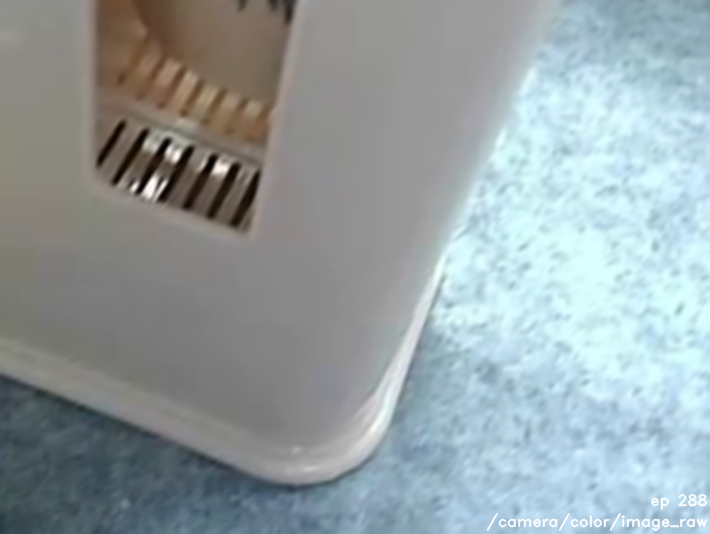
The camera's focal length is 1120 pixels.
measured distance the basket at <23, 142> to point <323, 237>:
41 millimeters.
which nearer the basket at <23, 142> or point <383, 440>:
The basket at <23, 142>.
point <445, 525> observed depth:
188 millimeters.
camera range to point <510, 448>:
200 millimeters.
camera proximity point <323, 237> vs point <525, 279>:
Point <323, 237>.
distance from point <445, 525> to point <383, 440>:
18 millimeters.
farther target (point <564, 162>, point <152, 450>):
Point <564, 162>.
